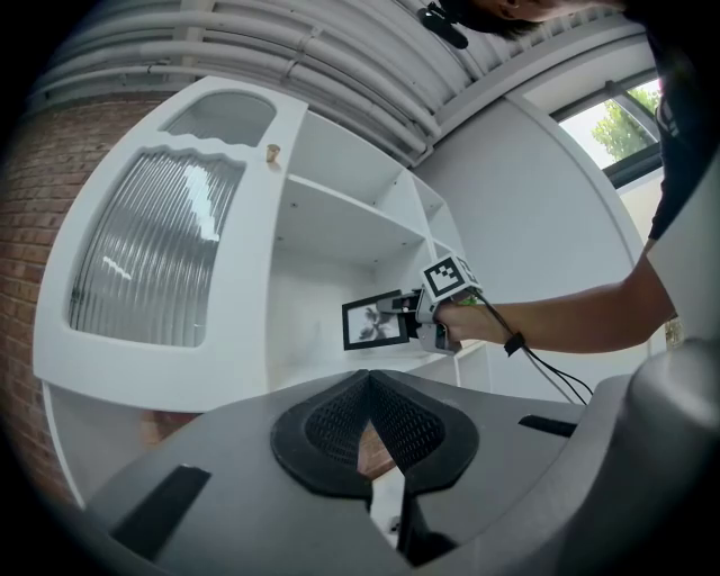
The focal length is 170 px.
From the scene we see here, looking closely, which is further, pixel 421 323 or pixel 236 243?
pixel 421 323

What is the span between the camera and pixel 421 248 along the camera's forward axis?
461 millimetres

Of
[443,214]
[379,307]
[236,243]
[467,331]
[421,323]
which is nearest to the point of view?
[236,243]

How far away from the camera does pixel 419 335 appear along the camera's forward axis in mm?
292

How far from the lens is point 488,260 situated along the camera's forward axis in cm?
80.2

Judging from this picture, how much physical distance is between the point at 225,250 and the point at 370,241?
1.235ft

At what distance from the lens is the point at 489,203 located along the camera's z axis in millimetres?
789

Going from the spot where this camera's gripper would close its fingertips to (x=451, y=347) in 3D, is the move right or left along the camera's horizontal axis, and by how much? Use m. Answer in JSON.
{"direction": "right", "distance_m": 0.139}

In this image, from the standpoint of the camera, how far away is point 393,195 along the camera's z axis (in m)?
0.55

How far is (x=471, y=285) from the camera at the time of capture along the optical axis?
0.23m

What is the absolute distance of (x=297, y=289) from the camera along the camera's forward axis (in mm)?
446

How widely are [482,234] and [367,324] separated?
2.918ft

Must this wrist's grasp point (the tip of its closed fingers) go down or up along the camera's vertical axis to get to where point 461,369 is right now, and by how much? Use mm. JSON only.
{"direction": "down", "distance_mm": 277}

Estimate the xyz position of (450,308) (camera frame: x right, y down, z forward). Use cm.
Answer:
(13.8, 3.6, 25.8)

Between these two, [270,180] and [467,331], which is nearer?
[270,180]

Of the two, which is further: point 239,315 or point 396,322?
point 396,322

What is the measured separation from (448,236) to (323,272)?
539 millimetres

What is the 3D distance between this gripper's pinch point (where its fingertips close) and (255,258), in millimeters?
165

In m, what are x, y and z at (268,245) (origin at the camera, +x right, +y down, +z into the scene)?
(-0.113, -0.048, 0.181)

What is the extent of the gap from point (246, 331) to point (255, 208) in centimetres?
14.8

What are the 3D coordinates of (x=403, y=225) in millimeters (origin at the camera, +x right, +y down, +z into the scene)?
(100, -160, 425)

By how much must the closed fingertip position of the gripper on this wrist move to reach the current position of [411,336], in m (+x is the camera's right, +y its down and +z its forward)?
(0.084, 0.048, 0.216)

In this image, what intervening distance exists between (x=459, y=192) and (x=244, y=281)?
1.23m

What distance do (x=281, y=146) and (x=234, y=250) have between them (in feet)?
0.71

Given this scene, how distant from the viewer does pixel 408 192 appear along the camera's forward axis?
503 millimetres

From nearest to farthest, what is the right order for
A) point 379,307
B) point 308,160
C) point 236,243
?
point 236,243
point 379,307
point 308,160

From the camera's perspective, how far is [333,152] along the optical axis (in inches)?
18.26
